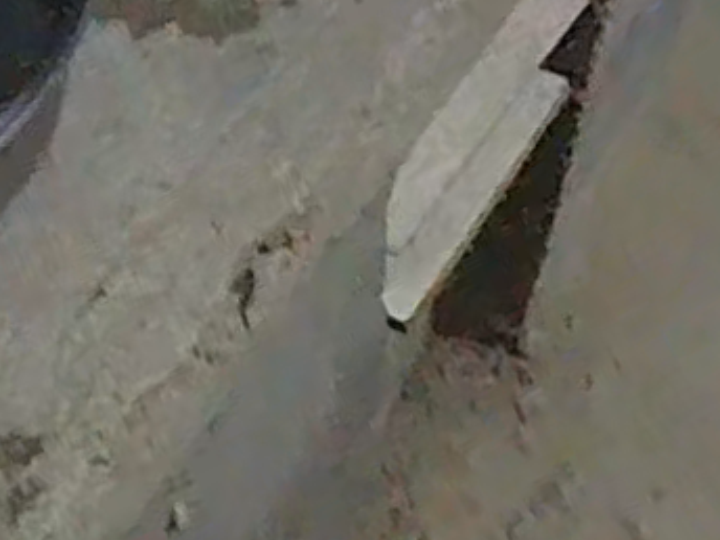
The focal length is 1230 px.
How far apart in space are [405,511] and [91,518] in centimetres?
81.6

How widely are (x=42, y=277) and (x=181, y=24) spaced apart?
0.208 metres

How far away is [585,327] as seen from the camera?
1.417m

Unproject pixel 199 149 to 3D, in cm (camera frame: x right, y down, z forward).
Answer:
(-9.2, -6.9, 69.9)

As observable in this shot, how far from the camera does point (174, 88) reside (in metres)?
0.732

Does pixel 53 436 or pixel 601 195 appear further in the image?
pixel 601 195

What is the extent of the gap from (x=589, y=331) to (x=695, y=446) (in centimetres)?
17.0

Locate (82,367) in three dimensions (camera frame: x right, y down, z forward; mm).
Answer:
(-141, 49, 610)

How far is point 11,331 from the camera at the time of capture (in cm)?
62.4

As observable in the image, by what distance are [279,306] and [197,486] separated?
0.116 m

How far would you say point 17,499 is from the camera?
22.26 inches

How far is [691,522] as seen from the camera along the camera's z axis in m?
1.342

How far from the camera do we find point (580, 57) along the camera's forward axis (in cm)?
105.1

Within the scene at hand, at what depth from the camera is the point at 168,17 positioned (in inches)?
30.40

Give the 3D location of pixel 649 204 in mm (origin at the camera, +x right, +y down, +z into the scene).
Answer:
(345, -78, 1509)

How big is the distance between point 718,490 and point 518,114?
559mm

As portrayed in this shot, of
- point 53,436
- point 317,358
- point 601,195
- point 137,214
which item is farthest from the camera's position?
point 601,195

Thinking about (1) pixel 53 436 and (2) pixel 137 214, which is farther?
(2) pixel 137 214

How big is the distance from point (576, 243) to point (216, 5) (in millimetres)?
763

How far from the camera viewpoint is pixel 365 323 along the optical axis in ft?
2.987

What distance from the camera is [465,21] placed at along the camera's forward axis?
2.589 ft

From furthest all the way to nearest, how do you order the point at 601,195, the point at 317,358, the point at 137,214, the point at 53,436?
1. the point at 601,195
2. the point at 317,358
3. the point at 137,214
4. the point at 53,436
